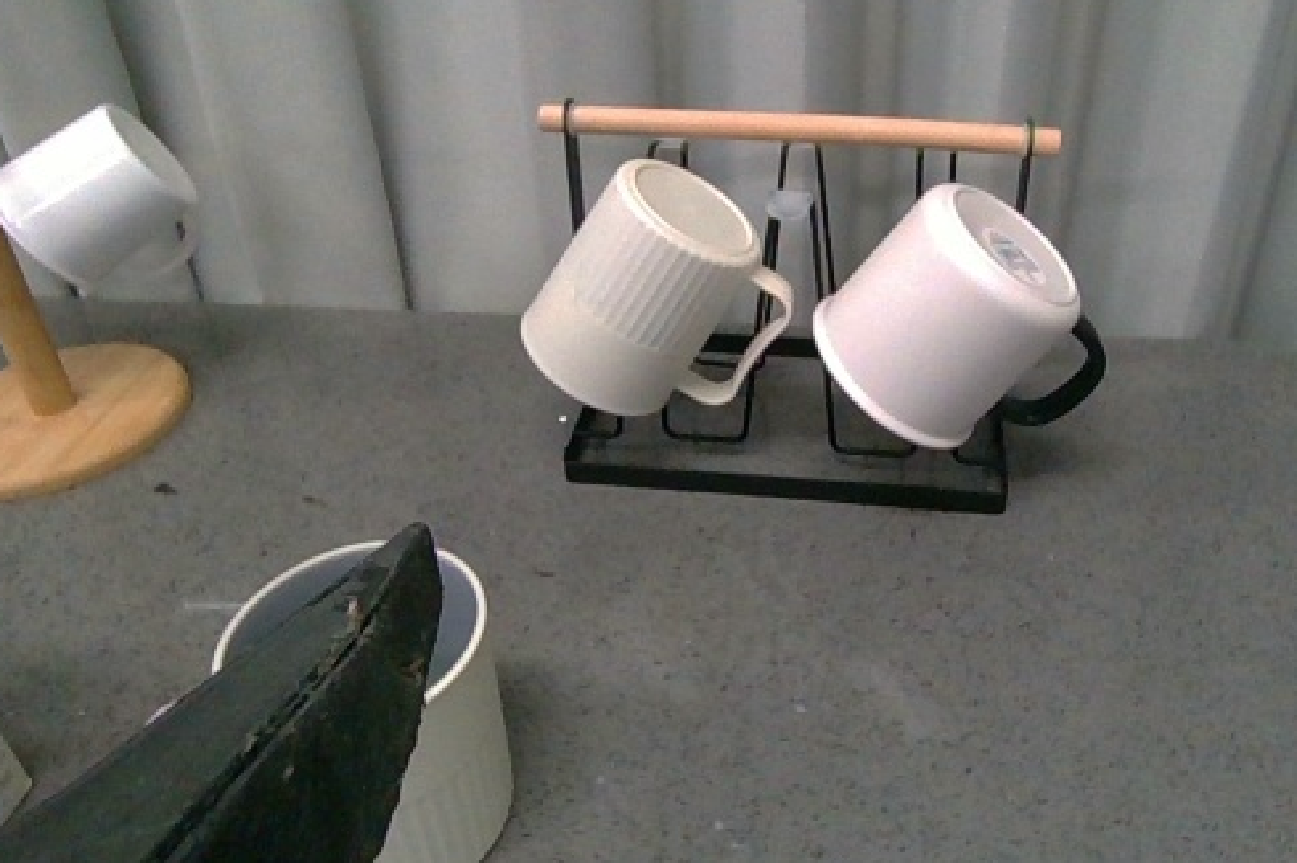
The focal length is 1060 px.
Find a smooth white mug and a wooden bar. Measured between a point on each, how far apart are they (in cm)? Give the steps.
Smooth white mug: at (663, 255), depth ≈ 44.9 cm
Wooden bar: at (591, 117), depth ≈ 51.5 cm
Offset across the image ≈ 8.2 cm
Depth offset = 51.5 - 44.9 = 6.6 cm
Distance = sqrt(offset across the image^2 + depth offset^2) = sqrt(8.2^2 + 6.6^2) = 10.5 cm
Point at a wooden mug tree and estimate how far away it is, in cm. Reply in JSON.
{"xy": [56, 419], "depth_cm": 57.4}
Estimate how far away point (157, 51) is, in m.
0.63
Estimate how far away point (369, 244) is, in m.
0.68
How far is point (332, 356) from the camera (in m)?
0.65
